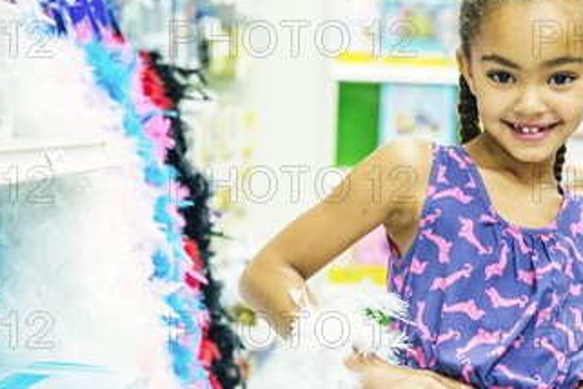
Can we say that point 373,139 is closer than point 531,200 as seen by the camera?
No

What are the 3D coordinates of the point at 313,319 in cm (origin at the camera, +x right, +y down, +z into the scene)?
(3, 17, 177)

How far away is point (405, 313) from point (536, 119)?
1.06 feet

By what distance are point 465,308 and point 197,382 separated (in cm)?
70

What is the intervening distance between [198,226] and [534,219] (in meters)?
0.91

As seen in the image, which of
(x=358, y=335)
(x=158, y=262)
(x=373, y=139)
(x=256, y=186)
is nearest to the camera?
(x=358, y=335)

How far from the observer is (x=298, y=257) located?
1.83 meters

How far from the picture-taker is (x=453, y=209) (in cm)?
179

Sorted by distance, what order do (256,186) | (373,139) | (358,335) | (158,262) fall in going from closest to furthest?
(358,335) < (158,262) < (256,186) < (373,139)

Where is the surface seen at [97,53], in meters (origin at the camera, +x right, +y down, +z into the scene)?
(-0.33, -0.24, 2.20)

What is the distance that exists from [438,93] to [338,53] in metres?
0.49

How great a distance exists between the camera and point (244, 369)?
3.69 metres

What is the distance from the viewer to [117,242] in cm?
205

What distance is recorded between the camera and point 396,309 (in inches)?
69.3

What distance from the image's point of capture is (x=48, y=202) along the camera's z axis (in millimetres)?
1951

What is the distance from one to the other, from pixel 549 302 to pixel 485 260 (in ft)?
0.34

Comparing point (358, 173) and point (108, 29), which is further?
point (108, 29)

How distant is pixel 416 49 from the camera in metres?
5.21

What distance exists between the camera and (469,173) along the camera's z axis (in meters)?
1.82

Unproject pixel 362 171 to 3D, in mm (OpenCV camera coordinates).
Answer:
(98, -31, 1781)

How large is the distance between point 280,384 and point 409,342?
23 centimetres

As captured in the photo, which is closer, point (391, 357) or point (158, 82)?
point (391, 357)

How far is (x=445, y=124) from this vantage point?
531cm
